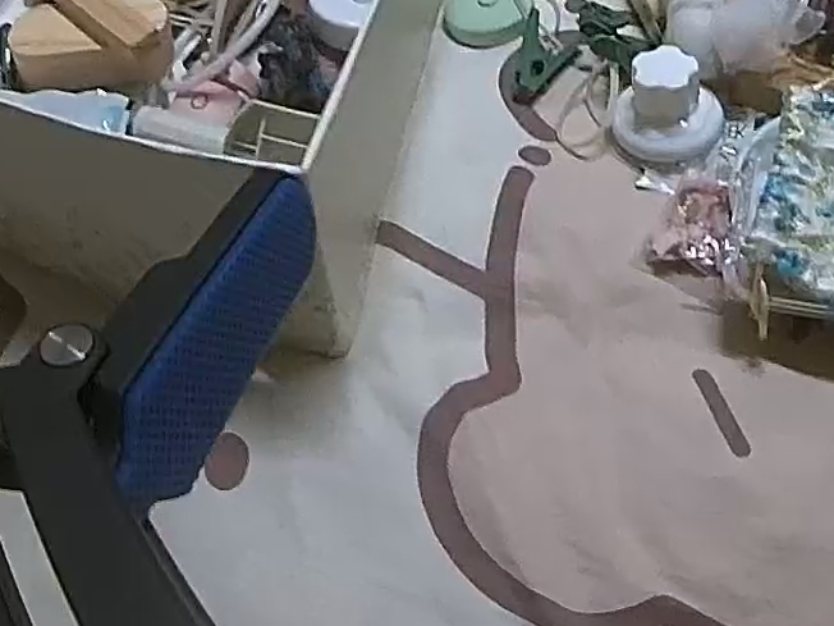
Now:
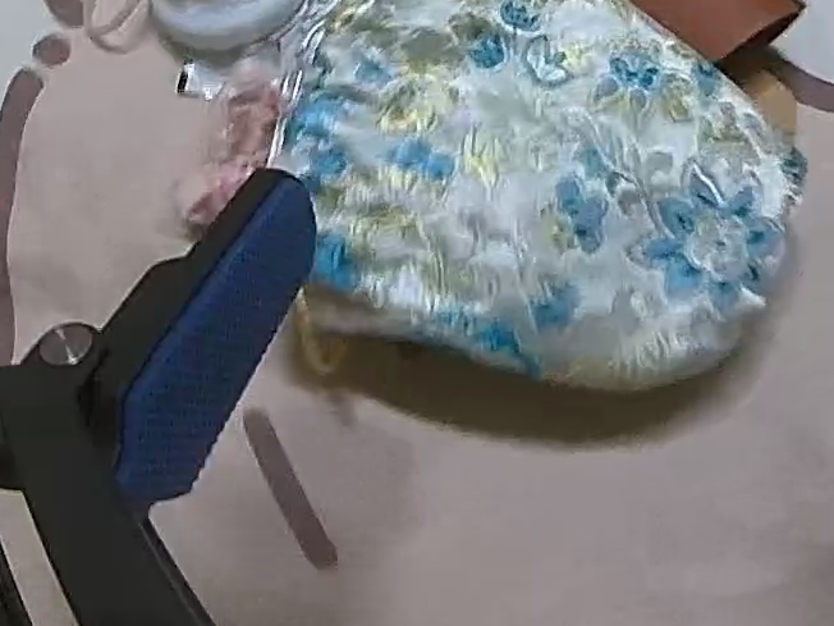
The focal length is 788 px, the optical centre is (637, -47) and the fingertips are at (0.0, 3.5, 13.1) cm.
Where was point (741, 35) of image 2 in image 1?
out of view
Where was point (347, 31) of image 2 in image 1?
[790, 147]
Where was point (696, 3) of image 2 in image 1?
out of view
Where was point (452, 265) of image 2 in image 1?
out of view
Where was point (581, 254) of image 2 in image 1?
out of view
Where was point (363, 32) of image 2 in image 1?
[799, 148]
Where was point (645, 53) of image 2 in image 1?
out of view
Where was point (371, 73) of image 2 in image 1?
[805, 170]
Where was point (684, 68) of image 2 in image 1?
out of view
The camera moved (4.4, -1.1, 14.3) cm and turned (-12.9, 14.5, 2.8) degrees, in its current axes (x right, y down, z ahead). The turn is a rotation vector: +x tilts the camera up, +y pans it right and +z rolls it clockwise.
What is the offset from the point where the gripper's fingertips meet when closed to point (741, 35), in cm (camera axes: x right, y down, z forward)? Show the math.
In image 1: out of view, so can't triangulate
Estimated depth ≈ 20.0 cm
Right of the camera = (x - centre x) · depth / focal length = (741 - 637) · 20.0 / 788 = 2.6 cm
Down from the camera = (y - centre y) · depth / focal length = (35 - (-47)) · 20.0 / 788 = 2.1 cm
From the fingertips = (right, down, depth) - fingertips = (2.6, 2.1, 20.0) - (0.0, 3.5, 13.1) = (2.6, -1.4, 6.9) cm
Would closing now pinch that exact spot? no
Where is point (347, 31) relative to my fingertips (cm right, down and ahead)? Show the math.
In image 1: (790, 147)
Lens distortion: too large to triangulate
Estimated depth ≈ 15.2 cm
Right of the camera ≈ -5.9 cm
Down from the camera ≈ 1.6 cm
From the fingertips = (right, down, depth) - fingertips = (-5.9, 1.6, 15.2) - (0.0, 3.5, 13.1) = (-5.9, -1.9, 2.1) cm
Would closing now pinch that exact spot? no
